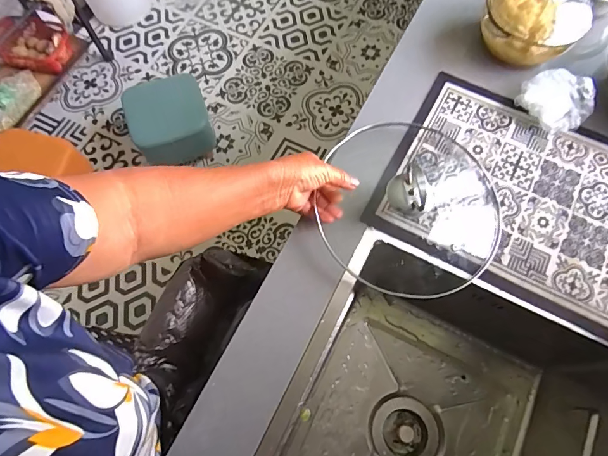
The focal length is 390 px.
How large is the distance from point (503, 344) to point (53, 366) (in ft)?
2.212

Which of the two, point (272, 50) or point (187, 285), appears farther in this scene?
point (272, 50)

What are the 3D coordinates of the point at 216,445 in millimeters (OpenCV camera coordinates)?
(-101, 251, 455)

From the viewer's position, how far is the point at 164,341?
557 mm

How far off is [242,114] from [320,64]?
16.17 inches

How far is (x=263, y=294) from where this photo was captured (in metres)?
0.533

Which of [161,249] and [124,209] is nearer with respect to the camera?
[124,209]

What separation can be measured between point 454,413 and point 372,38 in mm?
1609

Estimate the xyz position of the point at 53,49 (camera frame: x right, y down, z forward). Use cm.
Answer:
(-99.3, -70.7, 156.1)

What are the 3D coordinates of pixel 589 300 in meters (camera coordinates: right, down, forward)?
(0.376, 0.095, 0.518)

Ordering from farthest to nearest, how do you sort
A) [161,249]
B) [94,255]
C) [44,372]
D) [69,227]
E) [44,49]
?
[44,49] → [161,249] → [94,255] → [69,227] → [44,372]

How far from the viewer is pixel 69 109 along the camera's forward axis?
63.95 inches

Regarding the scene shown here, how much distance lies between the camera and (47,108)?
1.577 metres

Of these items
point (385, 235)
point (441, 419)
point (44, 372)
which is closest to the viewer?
point (44, 372)

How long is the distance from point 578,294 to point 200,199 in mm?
498

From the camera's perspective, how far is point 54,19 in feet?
5.017

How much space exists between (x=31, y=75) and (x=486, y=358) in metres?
1.876

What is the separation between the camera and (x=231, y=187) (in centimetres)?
43.1

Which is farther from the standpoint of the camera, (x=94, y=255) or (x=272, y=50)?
(x=272, y=50)

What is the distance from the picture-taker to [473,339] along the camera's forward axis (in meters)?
0.691

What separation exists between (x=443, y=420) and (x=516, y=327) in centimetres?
19.8

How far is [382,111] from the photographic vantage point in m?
0.599

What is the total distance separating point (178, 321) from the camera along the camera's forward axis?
1.870ft
